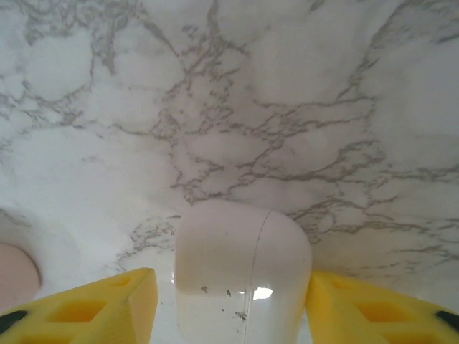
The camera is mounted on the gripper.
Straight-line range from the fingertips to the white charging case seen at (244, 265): 1.6cm.
